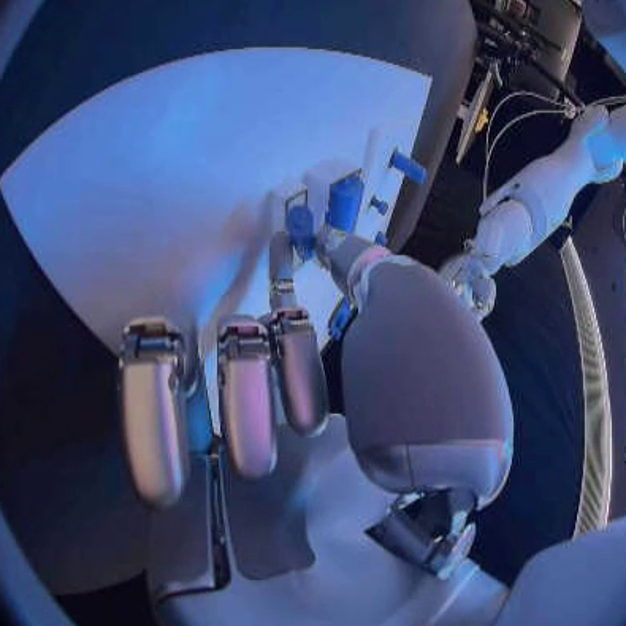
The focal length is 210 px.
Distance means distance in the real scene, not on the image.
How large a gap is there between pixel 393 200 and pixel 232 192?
30.5 cm

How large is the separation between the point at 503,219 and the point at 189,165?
16.10 inches

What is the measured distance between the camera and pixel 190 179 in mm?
80

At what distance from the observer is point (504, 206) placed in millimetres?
253

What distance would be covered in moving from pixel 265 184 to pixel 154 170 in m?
0.063

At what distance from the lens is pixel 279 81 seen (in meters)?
0.083

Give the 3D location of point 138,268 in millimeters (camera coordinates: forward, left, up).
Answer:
(80, 80, 15)

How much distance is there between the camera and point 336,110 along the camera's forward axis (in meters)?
0.121

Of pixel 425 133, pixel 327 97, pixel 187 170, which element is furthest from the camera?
pixel 425 133

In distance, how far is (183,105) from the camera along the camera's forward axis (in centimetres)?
6.0

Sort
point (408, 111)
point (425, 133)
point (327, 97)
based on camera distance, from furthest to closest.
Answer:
1. point (425, 133)
2. point (408, 111)
3. point (327, 97)

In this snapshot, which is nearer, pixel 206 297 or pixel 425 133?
pixel 206 297

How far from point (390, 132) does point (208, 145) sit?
7.85 inches

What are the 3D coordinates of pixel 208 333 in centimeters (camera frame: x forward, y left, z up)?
(14.2, 7.4, -1.2)

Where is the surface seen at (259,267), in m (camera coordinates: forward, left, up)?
(0.150, 0.039, 0.026)

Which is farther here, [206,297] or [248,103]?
[206,297]

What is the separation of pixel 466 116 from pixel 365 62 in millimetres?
1630

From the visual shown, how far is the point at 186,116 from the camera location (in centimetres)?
6.3

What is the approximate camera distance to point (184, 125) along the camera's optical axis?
6.5 centimetres

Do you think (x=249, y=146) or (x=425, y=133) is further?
(x=425, y=133)

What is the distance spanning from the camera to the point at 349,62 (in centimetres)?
10.3

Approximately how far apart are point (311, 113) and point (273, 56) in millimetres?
41

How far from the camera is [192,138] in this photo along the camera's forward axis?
0.070m
